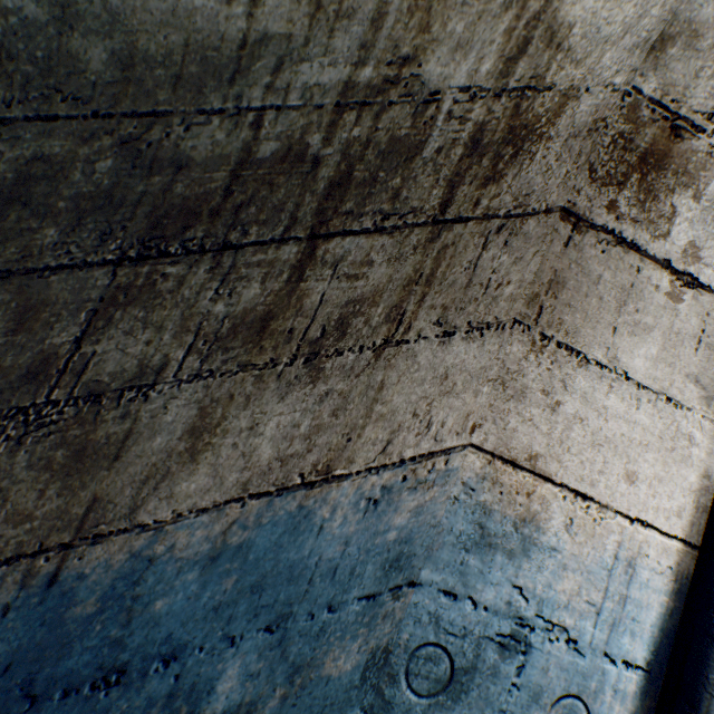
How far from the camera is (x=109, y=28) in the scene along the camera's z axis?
636 mm

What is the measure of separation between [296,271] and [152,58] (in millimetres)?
465

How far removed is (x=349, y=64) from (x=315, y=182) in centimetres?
24

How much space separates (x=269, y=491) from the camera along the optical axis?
0.78 m

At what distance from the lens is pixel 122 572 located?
717 millimetres

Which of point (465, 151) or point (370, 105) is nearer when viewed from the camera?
point (370, 105)

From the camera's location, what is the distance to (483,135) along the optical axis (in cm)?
87

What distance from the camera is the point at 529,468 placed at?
2.89ft

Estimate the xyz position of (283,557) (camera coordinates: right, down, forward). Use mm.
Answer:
(-158, 432, 770)

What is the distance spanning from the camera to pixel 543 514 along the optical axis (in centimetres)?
88

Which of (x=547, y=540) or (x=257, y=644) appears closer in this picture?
(x=257, y=644)

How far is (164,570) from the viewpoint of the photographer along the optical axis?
0.73 m

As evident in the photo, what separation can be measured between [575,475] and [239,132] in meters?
1.12

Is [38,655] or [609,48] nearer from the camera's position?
[38,655]

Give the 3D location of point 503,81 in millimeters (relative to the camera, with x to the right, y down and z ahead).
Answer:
(342, -641, 833)

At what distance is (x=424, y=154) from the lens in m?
0.85

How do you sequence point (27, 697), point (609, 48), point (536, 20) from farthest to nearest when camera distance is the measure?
point (609, 48), point (536, 20), point (27, 697)

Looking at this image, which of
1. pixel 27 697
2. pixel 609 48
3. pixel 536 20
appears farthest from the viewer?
pixel 609 48

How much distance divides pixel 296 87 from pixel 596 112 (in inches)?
29.8

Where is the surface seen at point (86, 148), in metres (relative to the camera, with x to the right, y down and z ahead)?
(-0.53, -0.41, 0.70)

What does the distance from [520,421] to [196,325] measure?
80 centimetres

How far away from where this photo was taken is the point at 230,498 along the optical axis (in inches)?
30.0

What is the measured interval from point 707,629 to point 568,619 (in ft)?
0.98
